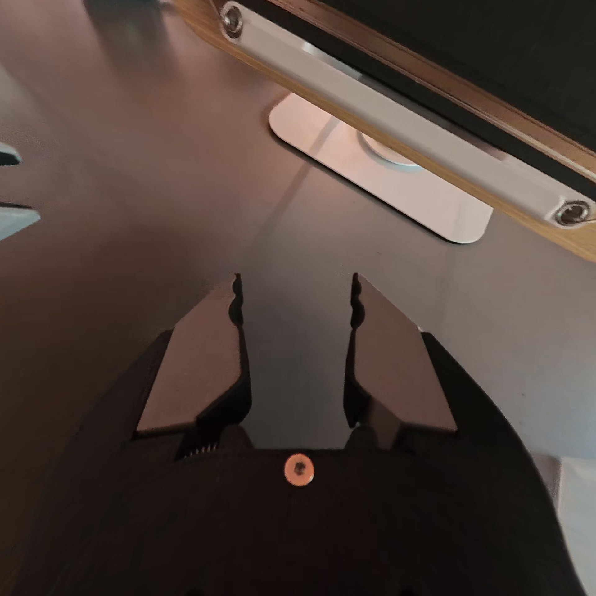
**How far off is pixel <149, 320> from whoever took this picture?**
16cm

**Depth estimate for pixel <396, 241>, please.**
21cm

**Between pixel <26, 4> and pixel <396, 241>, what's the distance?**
43cm

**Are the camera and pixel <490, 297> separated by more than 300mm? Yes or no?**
no

